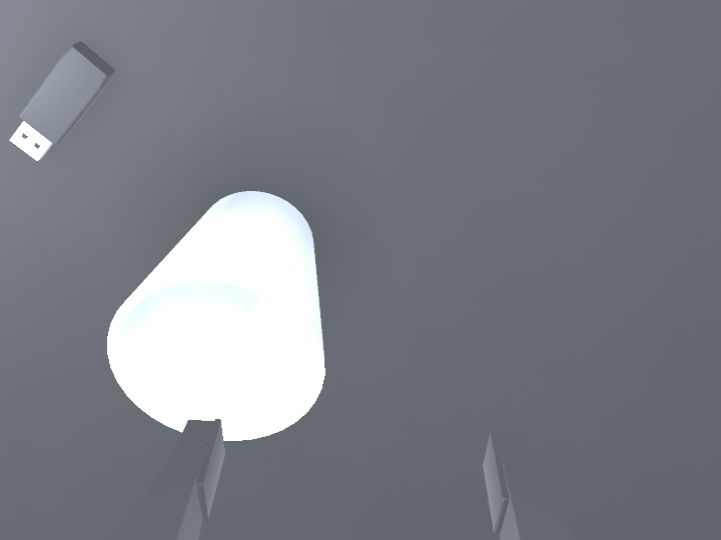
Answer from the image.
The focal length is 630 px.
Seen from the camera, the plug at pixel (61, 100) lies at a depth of 22.6 cm.
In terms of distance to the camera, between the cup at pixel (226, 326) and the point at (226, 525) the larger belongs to the point at (226, 525).
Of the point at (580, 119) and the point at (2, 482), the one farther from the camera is the point at (2, 482).
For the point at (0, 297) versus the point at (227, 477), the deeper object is the point at (227, 477).
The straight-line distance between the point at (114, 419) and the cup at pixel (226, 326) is 11.3 cm.
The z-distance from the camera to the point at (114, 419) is 32.2 cm.
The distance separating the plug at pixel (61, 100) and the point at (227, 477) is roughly 21.2 cm.
